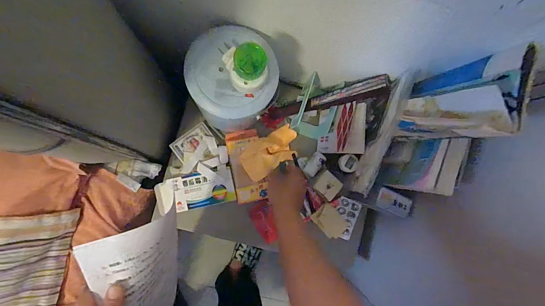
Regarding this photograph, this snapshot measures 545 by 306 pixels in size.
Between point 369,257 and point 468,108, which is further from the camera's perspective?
point 369,257

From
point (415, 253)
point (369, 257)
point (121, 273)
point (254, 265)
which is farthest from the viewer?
point (254, 265)

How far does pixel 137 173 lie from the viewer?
553 mm

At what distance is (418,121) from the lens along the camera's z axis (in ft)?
1.356

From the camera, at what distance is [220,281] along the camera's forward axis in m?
1.038

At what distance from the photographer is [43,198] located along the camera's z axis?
46.1 cm

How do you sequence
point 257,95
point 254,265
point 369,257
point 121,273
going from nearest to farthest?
point 121,273 < point 257,95 < point 369,257 < point 254,265

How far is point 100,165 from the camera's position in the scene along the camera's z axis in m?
0.519

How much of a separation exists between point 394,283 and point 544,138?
1.238ft

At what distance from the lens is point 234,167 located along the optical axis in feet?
2.070

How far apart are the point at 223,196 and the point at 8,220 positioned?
35.1 centimetres

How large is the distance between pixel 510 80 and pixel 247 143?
45.8cm

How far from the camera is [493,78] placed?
35.8cm

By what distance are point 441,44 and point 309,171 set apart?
35.2 centimetres

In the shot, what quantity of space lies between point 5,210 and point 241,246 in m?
0.733

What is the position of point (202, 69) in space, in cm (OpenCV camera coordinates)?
(-11.0, -13.1, 44.4)

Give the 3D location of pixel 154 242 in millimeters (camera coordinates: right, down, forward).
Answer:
(-137, 104, 329)

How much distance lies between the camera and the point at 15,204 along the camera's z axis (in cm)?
43.6

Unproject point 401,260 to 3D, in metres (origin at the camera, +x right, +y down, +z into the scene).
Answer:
(0.270, 0.225, 0.594)

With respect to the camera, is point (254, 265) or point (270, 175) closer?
point (270, 175)

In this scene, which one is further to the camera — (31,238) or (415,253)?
(415,253)

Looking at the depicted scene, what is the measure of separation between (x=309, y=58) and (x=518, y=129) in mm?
387

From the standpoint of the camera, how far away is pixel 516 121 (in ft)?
1.097
